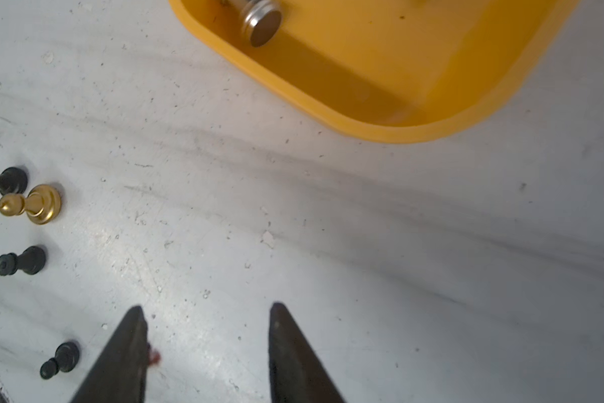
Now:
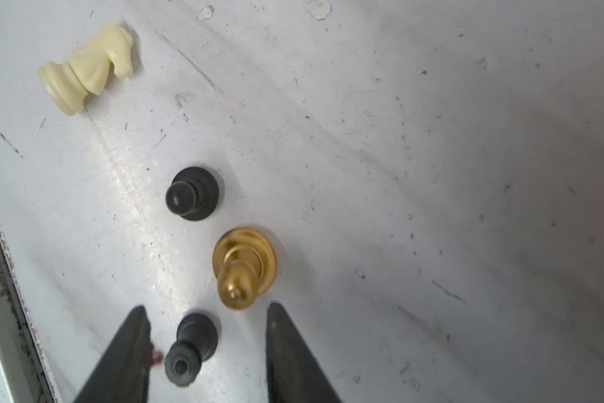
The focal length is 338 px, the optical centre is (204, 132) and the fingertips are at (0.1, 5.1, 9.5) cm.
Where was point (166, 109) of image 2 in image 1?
out of view
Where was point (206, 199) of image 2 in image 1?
[21, 181]
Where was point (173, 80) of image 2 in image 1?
out of view
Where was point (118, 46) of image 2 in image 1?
out of view
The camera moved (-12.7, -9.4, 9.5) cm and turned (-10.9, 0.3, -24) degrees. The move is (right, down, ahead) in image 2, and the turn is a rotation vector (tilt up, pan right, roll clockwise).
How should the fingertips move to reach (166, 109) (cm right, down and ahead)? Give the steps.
Match in image 1: out of view, so can't triangulate
Depth by eye ≈ 15.2 cm
Right of the camera = (x − centre x) × depth ÷ focal length = (166 − 204) × 15.2 ÷ 338 = -1.7 cm
Down from the camera = (y − centre y) × depth ÷ focal length = (109 − 132) × 15.2 ÷ 338 = -1.0 cm
From the fingertips = (right, down, depth) − fingertips = (-1.7, -1.0, 15.2) − (0.1, 5.1, 9.5) = (-1.8, -6.1, 5.7) cm
Would closing now pinch that exact spot? no
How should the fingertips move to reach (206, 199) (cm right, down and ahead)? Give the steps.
Match in image 1: (21, 181)
Lens distortion: small
Without the rotation = (21, 181) rotated by (10.9, -0.3, 24) degrees = (26, 38)
Disparity in x = 26 − 206 = -180 px
Pixels from centre = 26 − 204 = -178 px
Depth = (focal length × move right − pixels from centre × move ahead) ÷ disparity = (338 × (-12.7) − (-178) × 9.5) ÷ (-180) = (-4292.6 − (-1691)) ÷ (-180) = -2601.6 ÷ (-180) = 14.5 cm
Right of the camera ≈ 0.1 cm
Down from the camera ≈ 2.7 cm
From the fingertips = (right, down, depth) − fingertips = (0.1, 2.7, 14.5) − (0.1, 5.1, 9.5) = (0.0, -2.4, 5.0) cm
Would closing now pinch that exact spot? no
